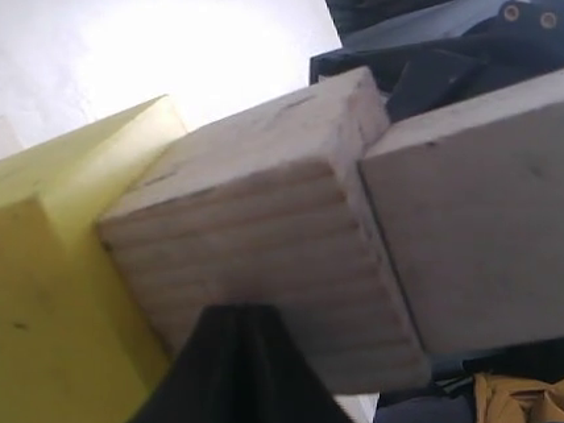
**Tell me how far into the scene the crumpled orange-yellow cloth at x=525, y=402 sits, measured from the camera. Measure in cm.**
Roughly 142.7 centimetres.

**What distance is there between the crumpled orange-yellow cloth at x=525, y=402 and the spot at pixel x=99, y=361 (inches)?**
Just about 57.2 inches.

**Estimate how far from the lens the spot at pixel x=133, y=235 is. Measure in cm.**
Its depth is about 11.6 centimetres.

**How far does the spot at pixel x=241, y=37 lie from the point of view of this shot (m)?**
It's about 0.576 metres away.

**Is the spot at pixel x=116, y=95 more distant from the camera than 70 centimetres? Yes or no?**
No

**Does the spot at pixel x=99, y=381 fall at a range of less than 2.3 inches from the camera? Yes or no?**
No

